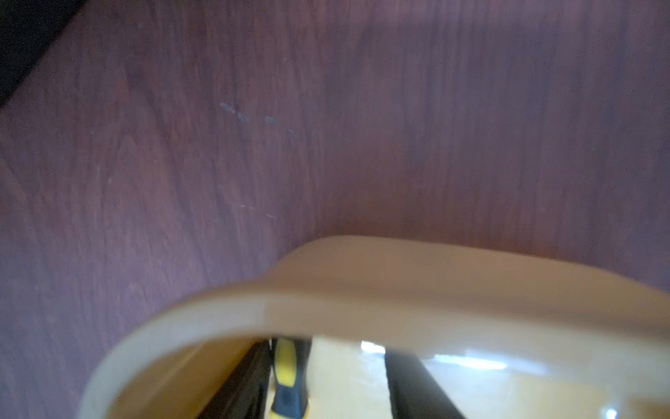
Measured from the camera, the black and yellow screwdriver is 0.10 m away.
